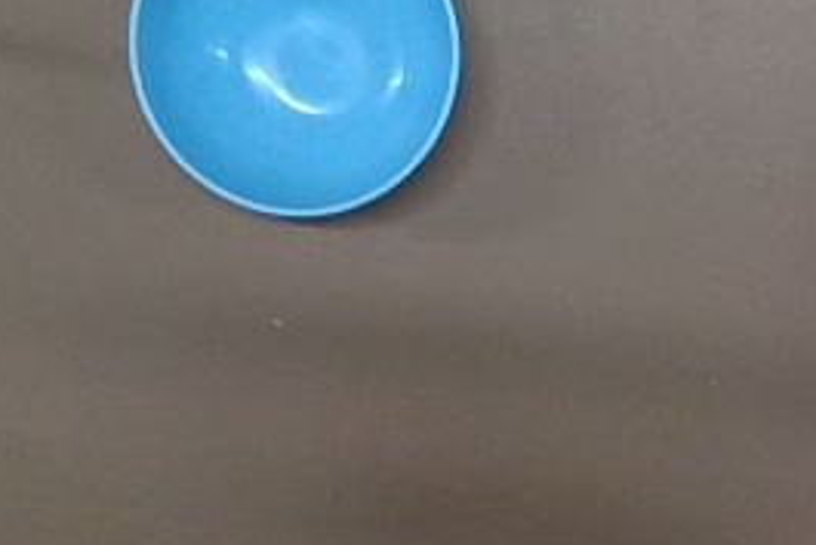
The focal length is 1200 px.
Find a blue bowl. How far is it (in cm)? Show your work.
Location: (297, 50)
Endpoints: (130, 49), (457, 49)
Size in the image = 457 − 130 = 327 px
Actual size ≈ 13.3 cm
Depth = focal length × actual size / size in the image = 1200 × 13.3 / 327 = 48.8 cm
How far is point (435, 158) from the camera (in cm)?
54.5
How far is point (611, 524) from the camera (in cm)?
57.9
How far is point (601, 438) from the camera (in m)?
0.571
